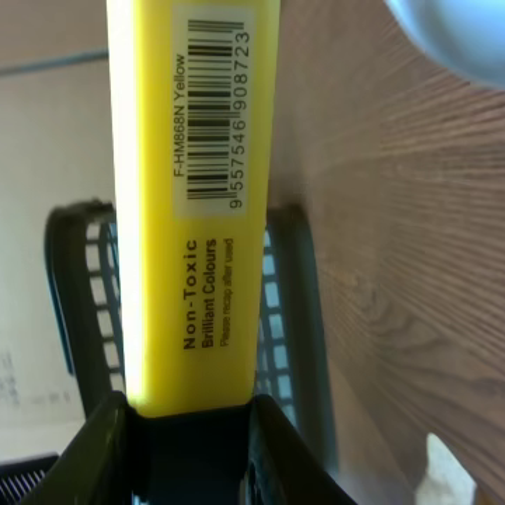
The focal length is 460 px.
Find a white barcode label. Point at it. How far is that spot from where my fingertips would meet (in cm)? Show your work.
Where the fingertips would meet: pixel (195, 417), depth: about 9.5 cm
White barcode label: pixel (211, 28), depth: about 6.6 cm
Forward = object depth - fingertip depth = 6.6 - 9.5 = -2.9 cm
Right of the fingertips: about 0.2 cm
Down from the fingertips: about -6.7 cm
Distance = sqrt(forward^2 + right^2 + down^2) = sqrt((-2.9)^2 + 0.2^2 + (-6.7)^2) = 7.3 cm
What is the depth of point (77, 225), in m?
0.50
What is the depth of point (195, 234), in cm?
7.4
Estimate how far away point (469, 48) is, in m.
0.07
